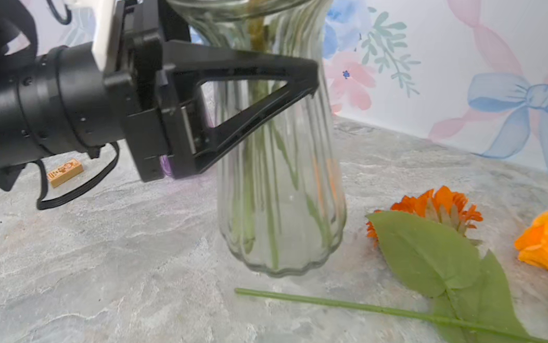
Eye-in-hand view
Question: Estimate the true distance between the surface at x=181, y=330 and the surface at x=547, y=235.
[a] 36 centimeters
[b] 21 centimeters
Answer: [a] 36 centimeters

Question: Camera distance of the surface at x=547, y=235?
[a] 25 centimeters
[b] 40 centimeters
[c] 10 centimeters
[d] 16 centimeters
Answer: [b] 40 centimeters

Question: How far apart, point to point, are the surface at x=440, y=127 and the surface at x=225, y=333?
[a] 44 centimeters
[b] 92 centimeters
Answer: [a] 44 centimeters

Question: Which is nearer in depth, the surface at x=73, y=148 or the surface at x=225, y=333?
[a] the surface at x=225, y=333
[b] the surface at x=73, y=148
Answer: [b] the surface at x=73, y=148

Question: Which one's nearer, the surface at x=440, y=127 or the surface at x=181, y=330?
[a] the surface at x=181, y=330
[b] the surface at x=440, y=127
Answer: [a] the surface at x=181, y=330

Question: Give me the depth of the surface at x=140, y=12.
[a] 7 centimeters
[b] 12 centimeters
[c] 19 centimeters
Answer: [c] 19 centimeters

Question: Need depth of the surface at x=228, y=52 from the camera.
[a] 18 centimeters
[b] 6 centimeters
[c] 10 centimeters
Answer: [a] 18 centimeters

